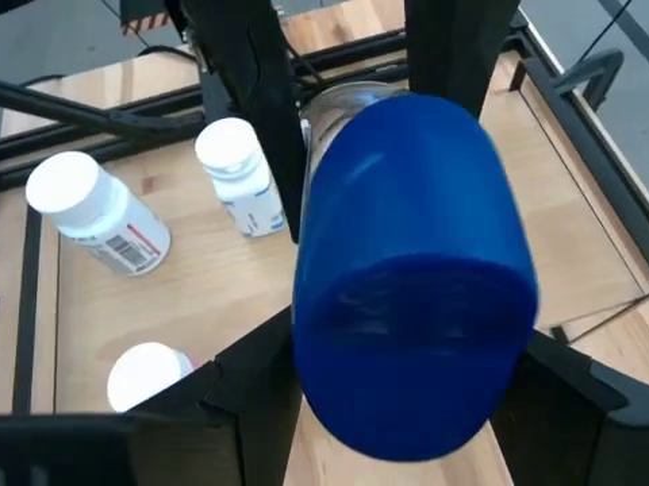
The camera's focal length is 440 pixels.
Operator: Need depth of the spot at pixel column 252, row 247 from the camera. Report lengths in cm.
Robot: 33.8 centimetres
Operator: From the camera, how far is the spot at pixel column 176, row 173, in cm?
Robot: 56.6 centimetres
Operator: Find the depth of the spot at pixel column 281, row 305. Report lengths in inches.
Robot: 12.4 inches
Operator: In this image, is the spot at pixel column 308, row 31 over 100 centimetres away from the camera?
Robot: nope
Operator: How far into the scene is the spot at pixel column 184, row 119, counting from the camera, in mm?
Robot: 575 millimetres
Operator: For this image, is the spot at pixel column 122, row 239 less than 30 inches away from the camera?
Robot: yep
